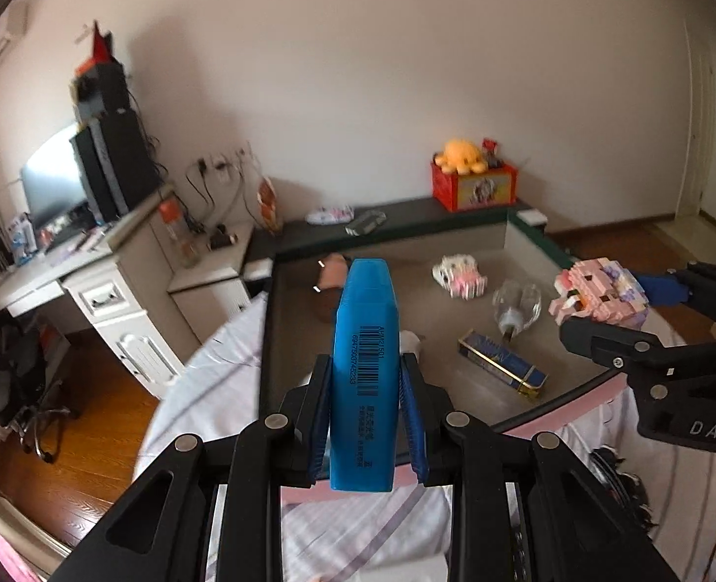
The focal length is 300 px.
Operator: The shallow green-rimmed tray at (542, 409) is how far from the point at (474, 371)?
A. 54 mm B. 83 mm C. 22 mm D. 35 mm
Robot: B. 83 mm
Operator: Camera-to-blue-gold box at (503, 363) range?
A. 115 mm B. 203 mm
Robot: B. 203 mm
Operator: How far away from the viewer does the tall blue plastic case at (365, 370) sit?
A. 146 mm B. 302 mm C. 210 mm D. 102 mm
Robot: D. 102 mm
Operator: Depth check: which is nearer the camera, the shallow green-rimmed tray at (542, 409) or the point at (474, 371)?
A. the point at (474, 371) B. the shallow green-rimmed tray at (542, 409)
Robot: B. the shallow green-rimmed tray at (542, 409)
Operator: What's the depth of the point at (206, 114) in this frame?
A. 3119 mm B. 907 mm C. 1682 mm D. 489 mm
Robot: B. 907 mm
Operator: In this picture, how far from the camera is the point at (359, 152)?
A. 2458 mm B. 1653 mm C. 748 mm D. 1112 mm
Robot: D. 1112 mm
